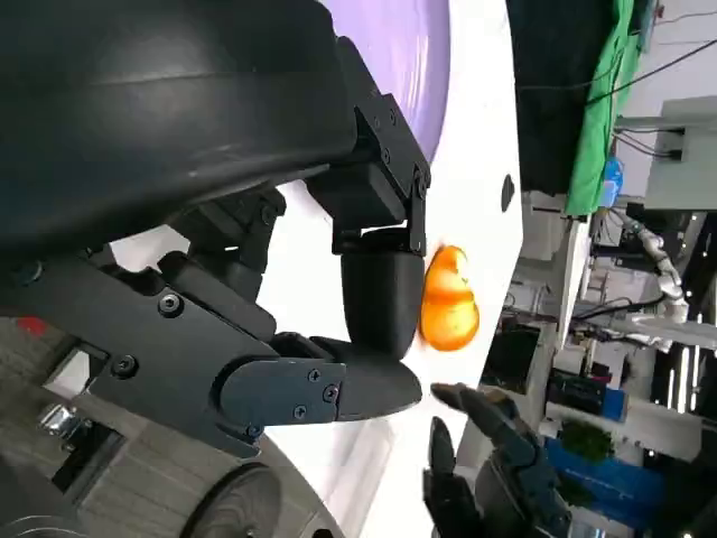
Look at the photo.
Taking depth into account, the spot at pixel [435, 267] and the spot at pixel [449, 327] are 0.059 m apart.
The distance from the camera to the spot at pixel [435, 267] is 0.424 m.
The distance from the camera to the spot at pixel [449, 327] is 0.420 m.
